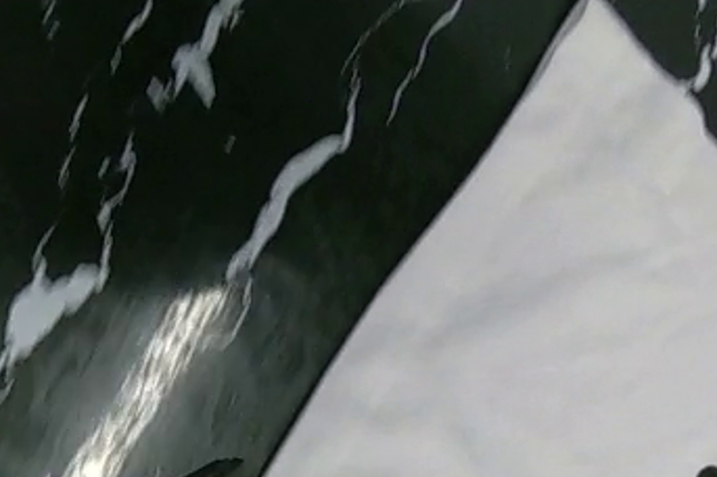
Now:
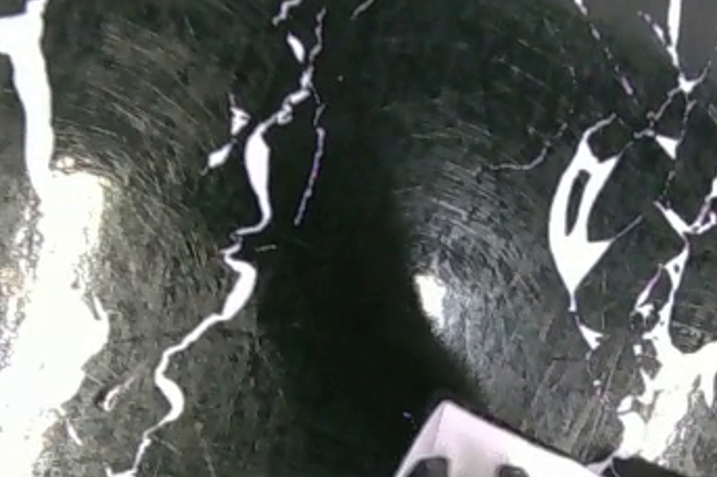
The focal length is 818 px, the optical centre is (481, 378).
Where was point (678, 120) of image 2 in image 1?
out of view
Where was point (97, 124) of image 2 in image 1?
out of view
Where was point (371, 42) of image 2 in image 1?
out of view
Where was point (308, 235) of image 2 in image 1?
out of view
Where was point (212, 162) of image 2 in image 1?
out of view
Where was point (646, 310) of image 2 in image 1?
out of view
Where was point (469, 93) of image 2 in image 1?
out of view
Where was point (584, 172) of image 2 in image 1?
out of view
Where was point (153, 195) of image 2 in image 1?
out of view
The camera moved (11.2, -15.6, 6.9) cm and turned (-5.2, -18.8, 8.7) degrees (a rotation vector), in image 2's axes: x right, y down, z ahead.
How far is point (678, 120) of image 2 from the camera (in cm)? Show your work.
In image 1: out of view, so can't triangulate
Estimated depth ≈ 14.1 cm
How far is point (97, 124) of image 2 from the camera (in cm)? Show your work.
In image 1: out of view, so can't triangulate
Estimated depth ≈ 11.9 cm
